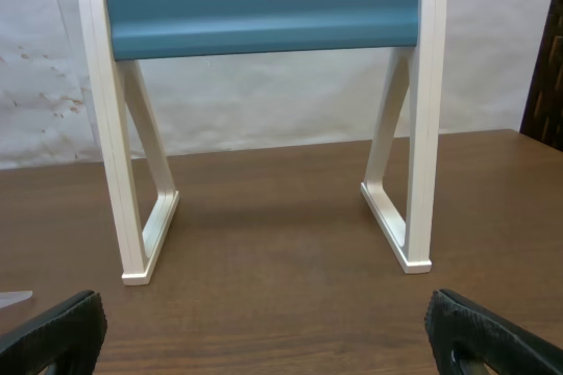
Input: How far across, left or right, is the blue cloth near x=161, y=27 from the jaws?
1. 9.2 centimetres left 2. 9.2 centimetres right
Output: 1. 9.2 centimetres left
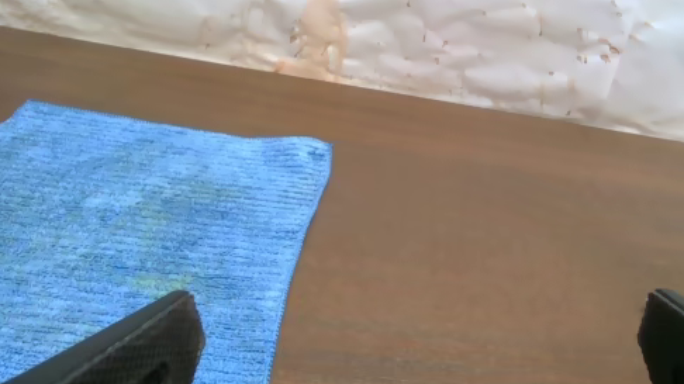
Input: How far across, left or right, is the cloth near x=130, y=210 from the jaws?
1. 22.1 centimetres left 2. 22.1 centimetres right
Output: 1. 22.1 centimetres left
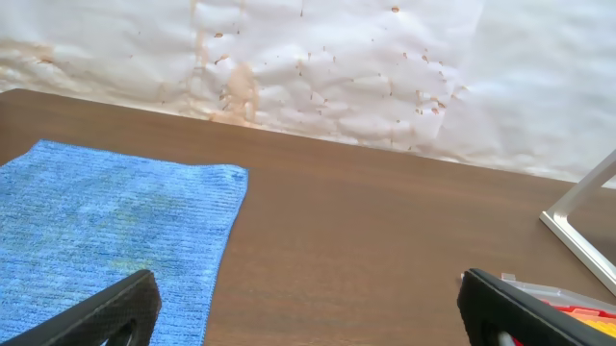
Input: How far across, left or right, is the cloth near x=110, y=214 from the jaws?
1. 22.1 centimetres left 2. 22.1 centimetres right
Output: 1. 22.1 centimetres left
